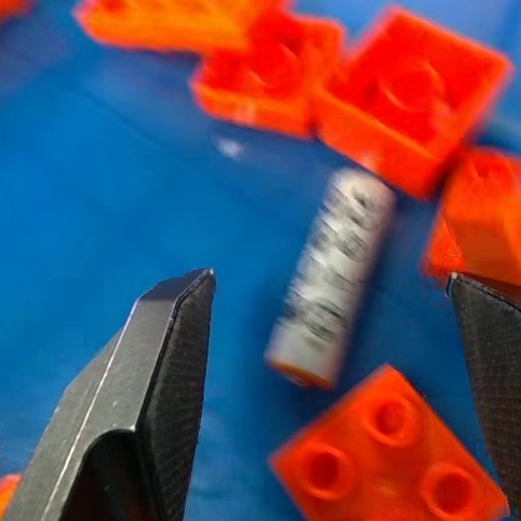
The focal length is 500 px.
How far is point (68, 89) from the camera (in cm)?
17.1
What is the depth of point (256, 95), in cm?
14.1
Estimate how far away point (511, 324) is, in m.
0.08
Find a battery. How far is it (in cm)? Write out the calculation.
Position in the image: (334, 270)
Edge pixels: (295, 383), (367, 172)
Size in the image = sqrt((367 - 295)^2 + (383 - 172)^2) = 223 px
True size: about 5.7 cm
Depth = focal length * true size / size in the image = 500 * 5.7 / 223 = 12.8 cm
